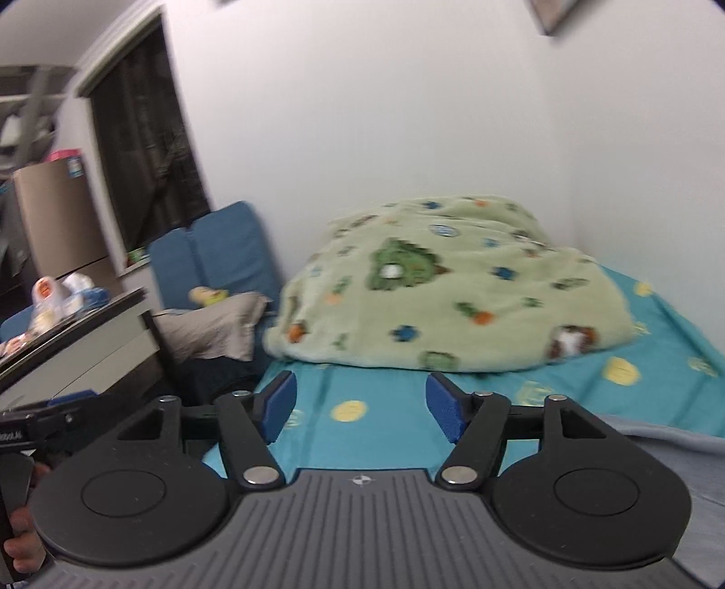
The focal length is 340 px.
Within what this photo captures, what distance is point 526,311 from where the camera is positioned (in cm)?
61.1

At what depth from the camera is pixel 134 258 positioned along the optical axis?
163.3 cm

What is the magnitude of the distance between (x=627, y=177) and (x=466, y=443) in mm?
887

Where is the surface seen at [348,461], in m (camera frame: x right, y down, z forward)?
(-0.027, 0.256, 0.489)

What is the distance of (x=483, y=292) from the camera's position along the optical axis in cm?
70.0

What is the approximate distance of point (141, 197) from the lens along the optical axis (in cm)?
157.5

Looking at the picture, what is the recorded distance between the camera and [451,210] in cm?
104.2

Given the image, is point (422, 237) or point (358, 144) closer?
point (422, 237)

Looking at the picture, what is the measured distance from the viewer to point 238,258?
136.3cm

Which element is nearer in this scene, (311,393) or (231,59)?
(311,393)

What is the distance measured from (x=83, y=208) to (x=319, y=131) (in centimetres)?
157.2

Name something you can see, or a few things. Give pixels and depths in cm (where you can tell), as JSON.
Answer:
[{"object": "teal bed sheet", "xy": [656, 394]}, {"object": "green patterned blanket", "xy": [453, 295], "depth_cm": 71.3}]

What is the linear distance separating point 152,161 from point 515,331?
188.8 centimetres

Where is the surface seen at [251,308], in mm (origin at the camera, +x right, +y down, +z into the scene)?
(-414, 33, 1178)

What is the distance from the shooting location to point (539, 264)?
749mm

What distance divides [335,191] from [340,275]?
1.749 feet

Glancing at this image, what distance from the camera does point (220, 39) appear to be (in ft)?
3.556

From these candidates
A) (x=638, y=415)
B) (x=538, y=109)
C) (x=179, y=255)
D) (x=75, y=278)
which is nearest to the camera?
(x=638, y=415)
